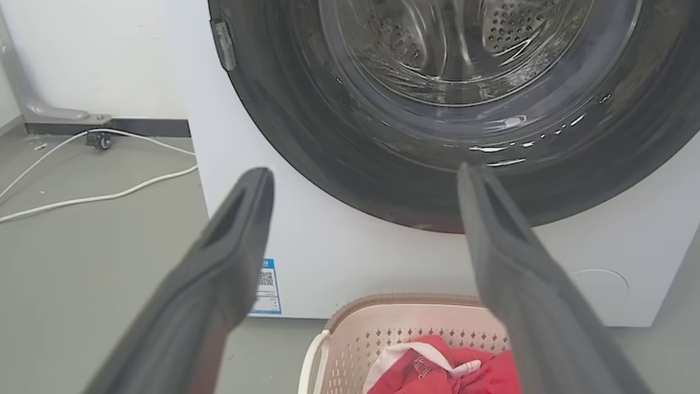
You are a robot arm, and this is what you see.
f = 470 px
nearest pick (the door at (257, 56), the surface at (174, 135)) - the door at (257, 56)
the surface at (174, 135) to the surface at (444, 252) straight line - 88.8 cm
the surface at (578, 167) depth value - 46.4 cm
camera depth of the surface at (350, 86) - 49.3 cm
